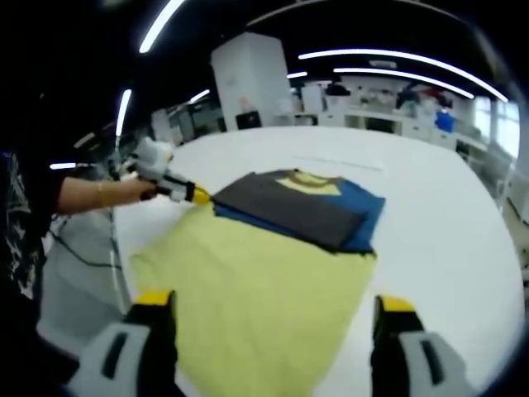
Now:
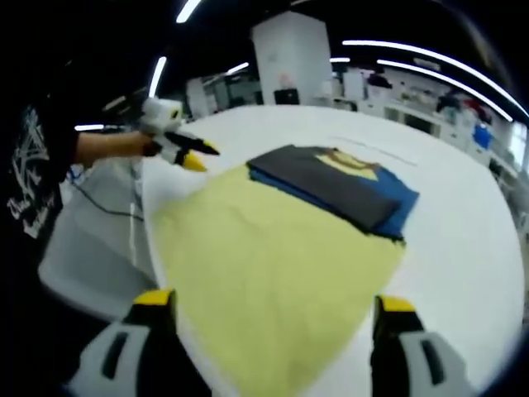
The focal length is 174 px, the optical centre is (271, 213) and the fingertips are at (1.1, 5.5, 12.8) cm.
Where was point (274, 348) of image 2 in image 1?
[260, 377]
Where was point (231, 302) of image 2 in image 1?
[213, 339]
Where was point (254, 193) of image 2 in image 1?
[221, 229]
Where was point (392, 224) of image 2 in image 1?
[359, 238]
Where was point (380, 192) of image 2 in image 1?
[345, 206]
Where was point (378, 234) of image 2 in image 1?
[346, 251]
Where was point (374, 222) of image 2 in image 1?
[340, 240]
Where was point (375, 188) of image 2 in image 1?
[339, 203]
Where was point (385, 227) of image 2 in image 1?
[353, 243]
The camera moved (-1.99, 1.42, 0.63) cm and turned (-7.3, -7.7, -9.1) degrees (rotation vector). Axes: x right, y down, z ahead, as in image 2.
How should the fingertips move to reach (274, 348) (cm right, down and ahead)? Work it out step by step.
Match in image 1: (260, 377)
Lens distortion: too large to triangulate
Depth ≈ 11.9 cm
Right of the camera ≈ 0.3 cm
Down from the camera ≈ 11.9 cm
Offset = (right, down, depth) − fingertips = (0.3, 11.9, 11.9) − (1.1, 5.5, 12.8) = (-0.8, 6.4, -0.9) cm
Between the fingers? no
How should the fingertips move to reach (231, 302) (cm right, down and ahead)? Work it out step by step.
Match in image 1: (213, 339)
Lens distortion: too large to triangulate
Depth ≈ 15.9 cm
Right of the camera ≈ -4.1 cm
Down from the camera ≈ 9.1 cm
Offset = (right, down, depth) − fingertips = (-4.1, 9.1, 15.9) − (1.1, 5.5, 12.8) = (-5.2, 3.6, 3.1) cm
Between the fingers? no
